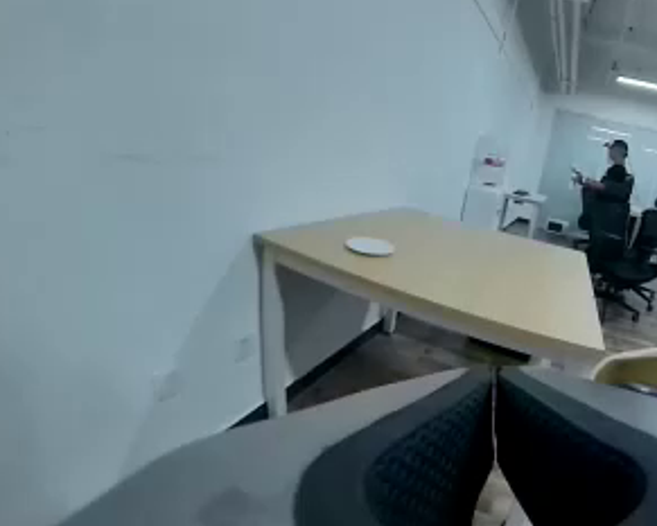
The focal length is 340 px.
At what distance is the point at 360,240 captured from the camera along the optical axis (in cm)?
112.1

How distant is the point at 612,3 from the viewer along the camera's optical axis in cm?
220.1

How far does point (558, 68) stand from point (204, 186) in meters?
4.311

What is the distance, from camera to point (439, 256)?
1076 mm

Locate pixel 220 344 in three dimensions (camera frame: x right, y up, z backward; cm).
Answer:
(-33.4, -24.5, -112.2)

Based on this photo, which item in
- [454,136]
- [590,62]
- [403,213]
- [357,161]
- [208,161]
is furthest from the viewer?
[590,62]

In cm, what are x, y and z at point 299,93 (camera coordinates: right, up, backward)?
(-11.8, 51.1, -102.8)

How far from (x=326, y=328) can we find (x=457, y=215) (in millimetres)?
1477

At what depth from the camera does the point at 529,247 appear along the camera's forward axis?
1.281 metres

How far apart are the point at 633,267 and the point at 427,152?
6.306 ft

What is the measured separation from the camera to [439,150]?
6.137 ft

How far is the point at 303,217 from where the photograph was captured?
1233 mm

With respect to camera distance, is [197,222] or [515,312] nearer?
[515,312]

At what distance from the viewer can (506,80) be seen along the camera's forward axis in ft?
8.042

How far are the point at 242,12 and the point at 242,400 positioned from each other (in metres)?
1.180

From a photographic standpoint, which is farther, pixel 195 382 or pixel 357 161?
pixel 357 161

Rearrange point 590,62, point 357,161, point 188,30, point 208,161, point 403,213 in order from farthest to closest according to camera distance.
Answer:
point 590,62, point 403,213, point 357,161, point 208,161, point 188,30

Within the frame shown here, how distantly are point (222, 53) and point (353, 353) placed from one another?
1383mm

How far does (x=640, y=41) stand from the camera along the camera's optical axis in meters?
2.597

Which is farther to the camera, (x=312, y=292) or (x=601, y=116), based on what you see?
(x=601, y=116)

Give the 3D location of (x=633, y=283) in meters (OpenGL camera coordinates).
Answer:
(2.122, -0.246, -1.803)

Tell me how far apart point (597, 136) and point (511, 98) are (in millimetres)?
2201

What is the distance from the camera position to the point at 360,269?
93.1 cm
